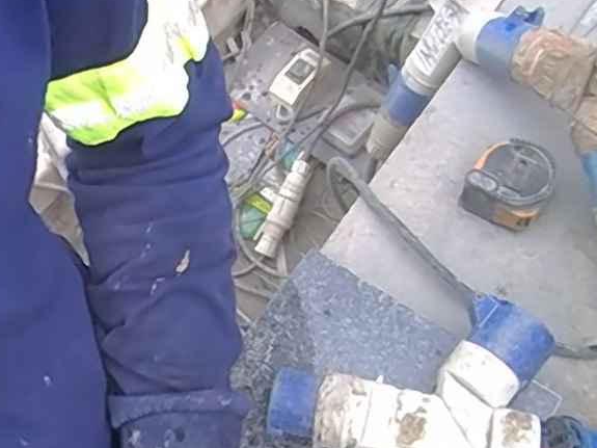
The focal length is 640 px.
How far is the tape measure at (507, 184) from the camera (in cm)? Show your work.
Edges: (528, 140), (491, 223)
True span ≈ 7.8 cm
Span in pixels = sqrt((528 - 491)^2 + (223 - 140)^2) = 91 px
Depth = focal length * true span / span in pixels = 640 * 7.8 / 91 = 54.9 cm
